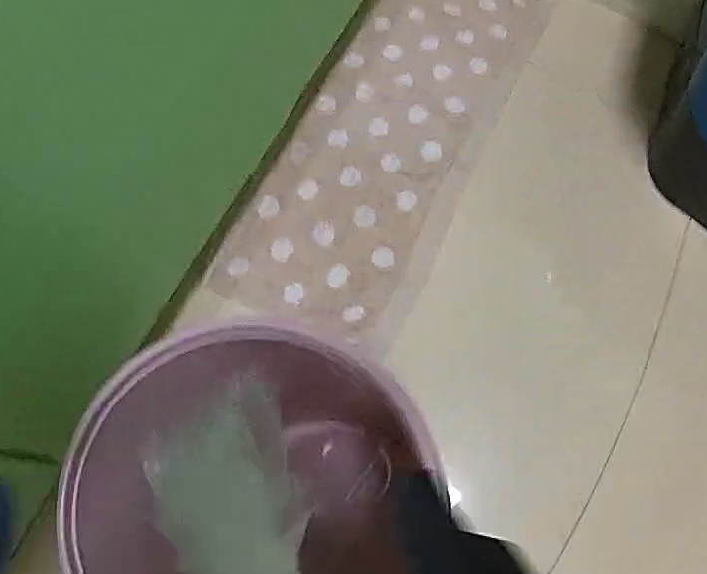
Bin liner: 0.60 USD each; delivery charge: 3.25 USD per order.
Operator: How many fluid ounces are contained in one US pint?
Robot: One US pint contains 16 US fluid ounces.
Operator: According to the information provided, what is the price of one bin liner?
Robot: The price of one bin liner is 0.60 USD.
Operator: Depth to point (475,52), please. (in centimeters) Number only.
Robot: 74.0
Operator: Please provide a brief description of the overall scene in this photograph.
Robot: The photograph looks down at a round pink bin standing on a pale, glossy tiled surface, with a blurred, pale greenish item in or above its opening. Beyond it runs a beige strip patterned with white dots, beside a large green area on the left. A dark, rounded object is partly visible at the right edge.
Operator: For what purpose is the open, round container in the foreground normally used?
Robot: It is normally used for holding waste until it is thrown away.
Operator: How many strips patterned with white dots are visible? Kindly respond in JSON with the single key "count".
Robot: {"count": 1}
